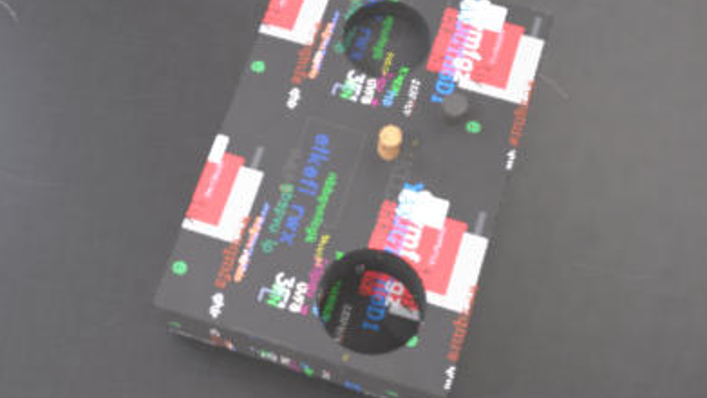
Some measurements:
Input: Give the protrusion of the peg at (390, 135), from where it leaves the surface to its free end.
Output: 1.1 cm.
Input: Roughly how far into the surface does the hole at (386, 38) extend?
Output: 1.0 cm.
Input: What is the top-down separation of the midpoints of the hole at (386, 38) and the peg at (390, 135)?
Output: 4.4 cm.
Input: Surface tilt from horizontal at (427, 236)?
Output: 0 deg.
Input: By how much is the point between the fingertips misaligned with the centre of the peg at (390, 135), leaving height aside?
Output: 12.2 cm.
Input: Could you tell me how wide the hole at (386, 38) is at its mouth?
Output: 3.2 cm.
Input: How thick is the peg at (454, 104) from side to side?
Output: 0.9 cm.
